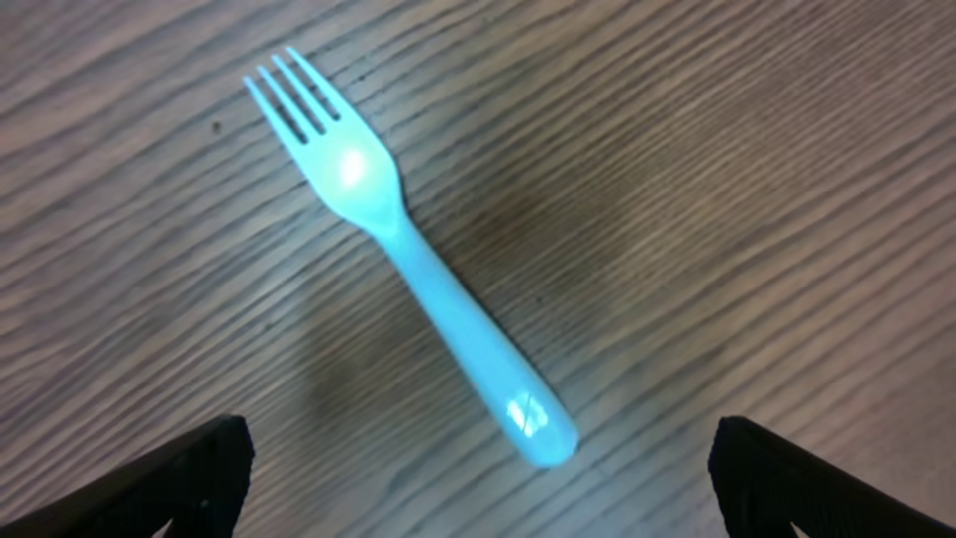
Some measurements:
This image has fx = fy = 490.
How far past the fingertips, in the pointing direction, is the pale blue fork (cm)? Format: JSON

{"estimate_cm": 7.3}

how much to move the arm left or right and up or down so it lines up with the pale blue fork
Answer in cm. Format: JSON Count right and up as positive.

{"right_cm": -3.9, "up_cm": 4.0}

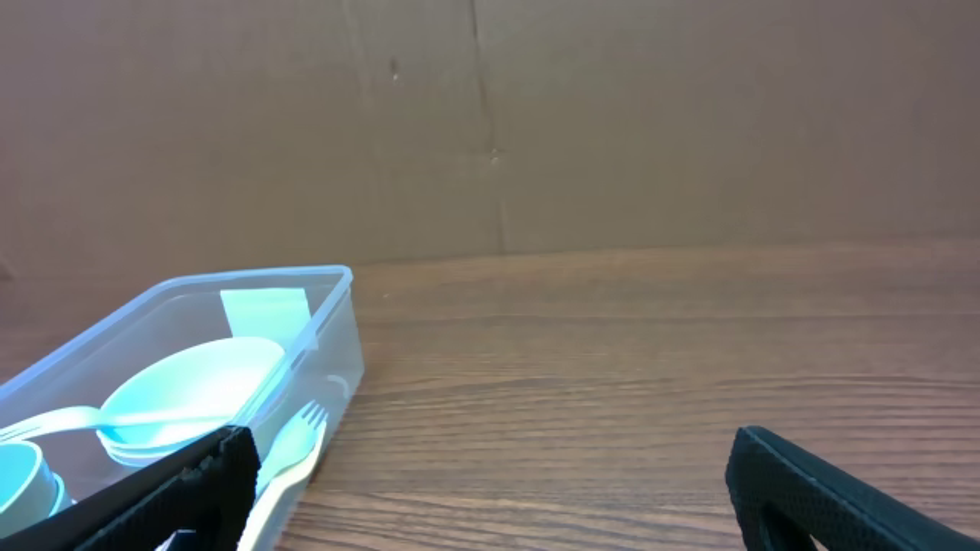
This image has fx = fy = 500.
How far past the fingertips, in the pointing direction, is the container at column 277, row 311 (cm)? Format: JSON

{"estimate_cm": 31.1}

